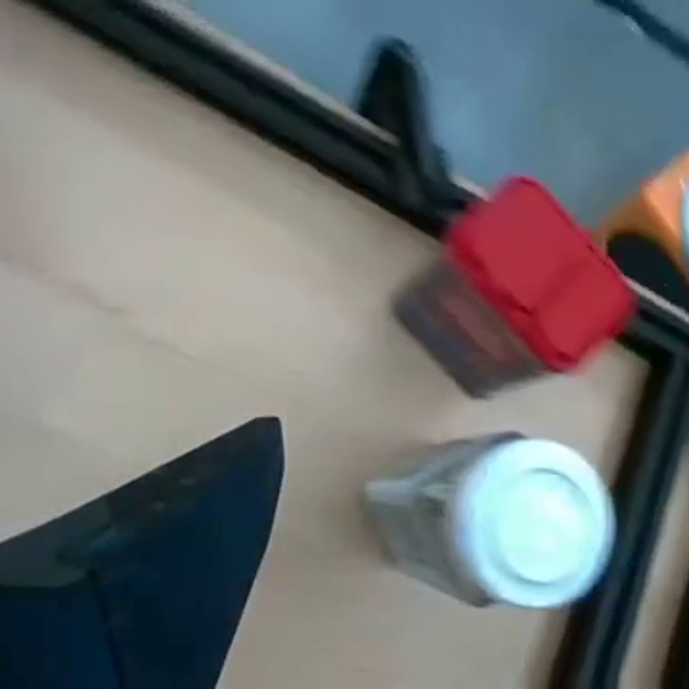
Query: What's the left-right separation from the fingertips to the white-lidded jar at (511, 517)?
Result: 0.010 m to the right
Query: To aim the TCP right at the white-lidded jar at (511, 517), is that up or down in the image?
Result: Down
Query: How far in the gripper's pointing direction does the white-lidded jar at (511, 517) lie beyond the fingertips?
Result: 0.047 m
